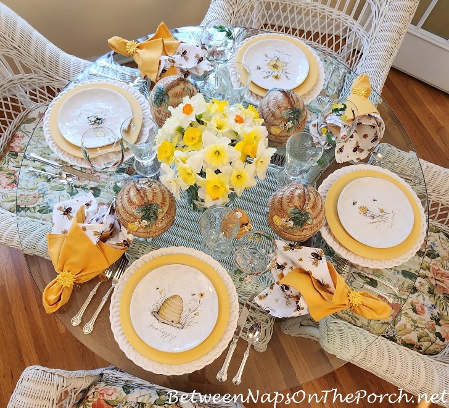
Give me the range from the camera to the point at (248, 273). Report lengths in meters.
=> Somewhere near 1.63 meters.
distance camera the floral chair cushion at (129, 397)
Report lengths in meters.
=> The camera is 1.70 meters from the floral chair cushion at (129, 397).
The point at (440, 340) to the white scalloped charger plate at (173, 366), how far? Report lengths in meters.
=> 0.95 meters or so.
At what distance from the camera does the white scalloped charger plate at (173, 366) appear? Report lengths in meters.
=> It's roughly 1.47 meters from the lens.
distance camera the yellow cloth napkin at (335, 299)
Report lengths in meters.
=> It's about 1.54 meters away.
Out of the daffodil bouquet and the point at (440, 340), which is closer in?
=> The closer one is the daffodil bouquet.
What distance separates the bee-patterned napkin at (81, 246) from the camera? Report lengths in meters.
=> Roughly 1.54 meters from the viewpoint.
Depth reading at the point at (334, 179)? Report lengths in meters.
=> Around 1.76 meters.
